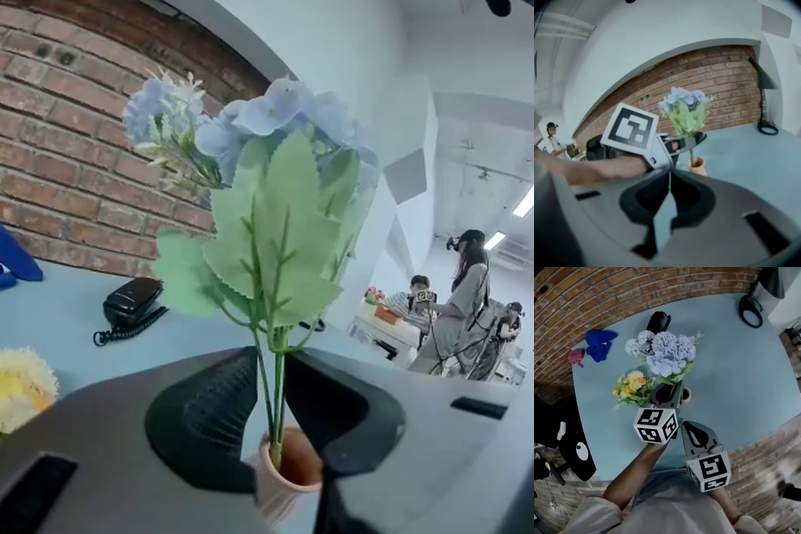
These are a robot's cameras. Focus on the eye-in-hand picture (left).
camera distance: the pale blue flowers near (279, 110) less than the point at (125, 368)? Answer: yes
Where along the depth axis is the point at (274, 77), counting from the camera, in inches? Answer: I'd say 15.4in.
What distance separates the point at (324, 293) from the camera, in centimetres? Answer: Somewhere near 9.7cm.
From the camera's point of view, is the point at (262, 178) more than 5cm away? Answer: yes
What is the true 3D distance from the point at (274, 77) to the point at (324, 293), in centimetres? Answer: 61.6cm
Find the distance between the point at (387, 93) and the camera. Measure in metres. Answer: About 0.669m from the camera.
